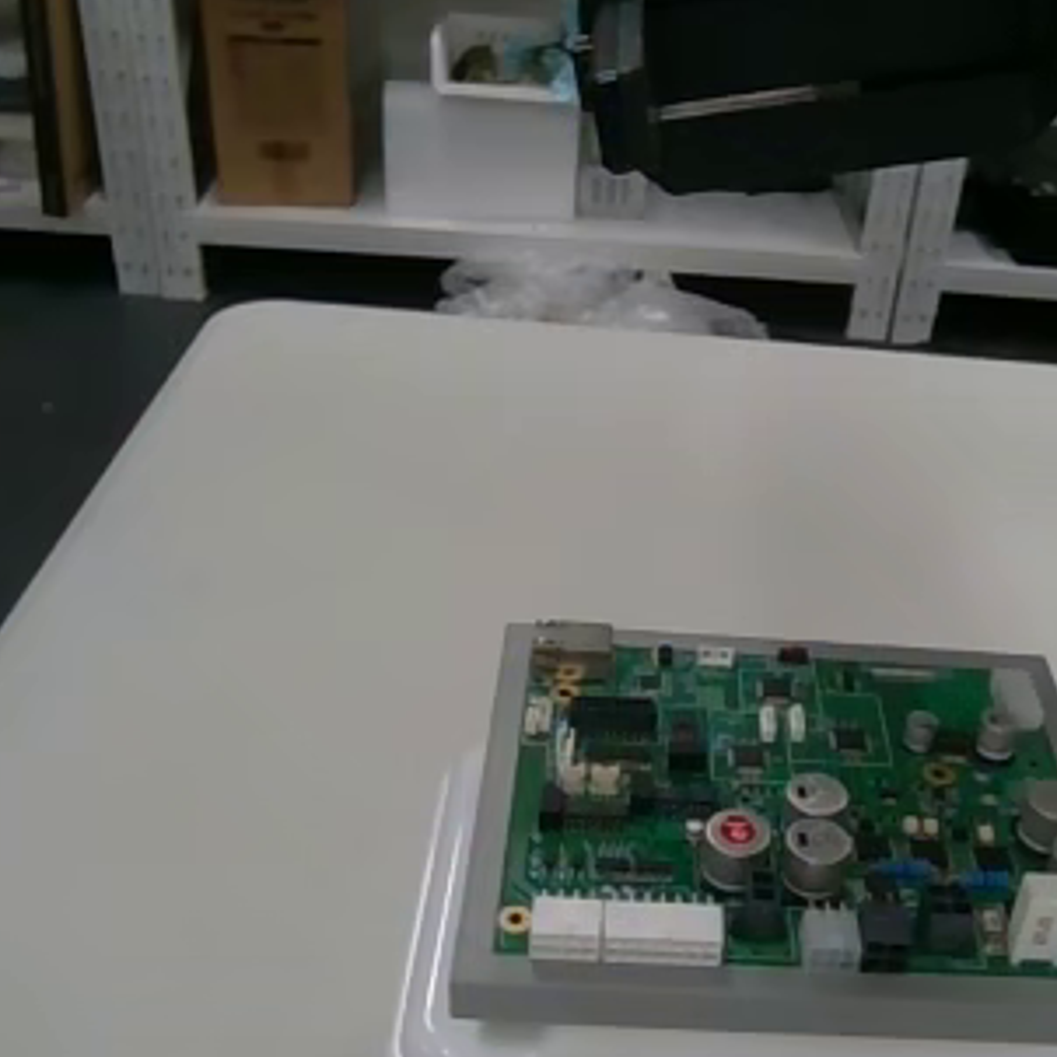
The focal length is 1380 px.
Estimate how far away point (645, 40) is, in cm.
31.9
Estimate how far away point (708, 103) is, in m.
0.327
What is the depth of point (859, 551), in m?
0.842
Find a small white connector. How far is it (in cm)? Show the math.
Location: (1044, 915)
Opposite edges: (1044, 873), (1044, 964)
Span in pixels = 964 − 873 = 91 px
Physical span ≈ 2.6 cm
Distance from the camera = focal length × physical span ÷ span in pixels = 1380 × 2.6 ÷ 91 = 39.4 cm
